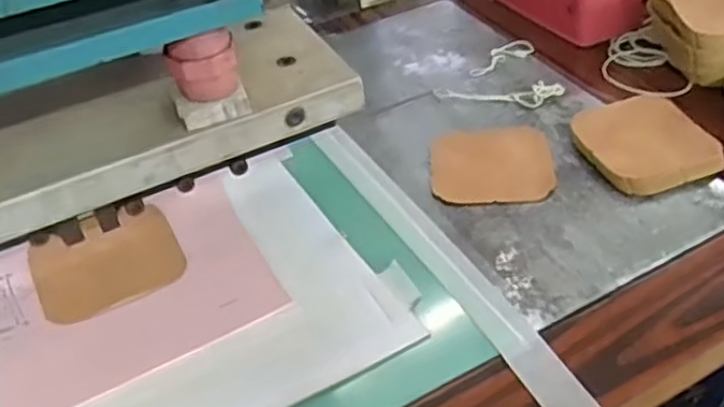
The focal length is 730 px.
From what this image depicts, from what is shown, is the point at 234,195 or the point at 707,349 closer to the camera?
the point at 707,349

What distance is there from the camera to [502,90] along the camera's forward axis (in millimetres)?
547

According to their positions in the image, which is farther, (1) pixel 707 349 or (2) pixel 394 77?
(2) pixel 394 77

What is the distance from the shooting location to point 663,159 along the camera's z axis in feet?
1.50

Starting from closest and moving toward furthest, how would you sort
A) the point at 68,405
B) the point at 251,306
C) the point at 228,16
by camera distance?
the point at 228,16
the point at 68,405
the point at 251,306

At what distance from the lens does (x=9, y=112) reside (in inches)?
16.88

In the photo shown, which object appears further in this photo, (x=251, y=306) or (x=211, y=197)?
(x=211, y=197)

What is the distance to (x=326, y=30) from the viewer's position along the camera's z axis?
0.65 m

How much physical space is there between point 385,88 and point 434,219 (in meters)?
0.16

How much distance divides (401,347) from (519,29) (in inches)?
13.62

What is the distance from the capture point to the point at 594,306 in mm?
383

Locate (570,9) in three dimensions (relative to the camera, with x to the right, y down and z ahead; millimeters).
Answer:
(167, -154, 576)

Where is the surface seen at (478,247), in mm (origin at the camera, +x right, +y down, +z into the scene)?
(70, 26, 428)

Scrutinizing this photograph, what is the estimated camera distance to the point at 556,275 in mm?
404

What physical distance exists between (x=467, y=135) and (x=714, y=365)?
22.2 centimetres

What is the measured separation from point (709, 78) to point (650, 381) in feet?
0.86

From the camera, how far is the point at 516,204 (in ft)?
1.48

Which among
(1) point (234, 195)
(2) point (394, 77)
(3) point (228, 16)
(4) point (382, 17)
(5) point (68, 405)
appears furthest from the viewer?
(4) point (382, 17)

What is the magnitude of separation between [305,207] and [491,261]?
12.3cm

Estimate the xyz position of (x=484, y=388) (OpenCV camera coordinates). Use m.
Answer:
(0.061, 0.091, 0.354)

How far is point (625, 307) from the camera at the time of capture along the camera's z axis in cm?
37.9

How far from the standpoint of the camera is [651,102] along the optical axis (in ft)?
1.64

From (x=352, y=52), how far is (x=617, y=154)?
0.25m
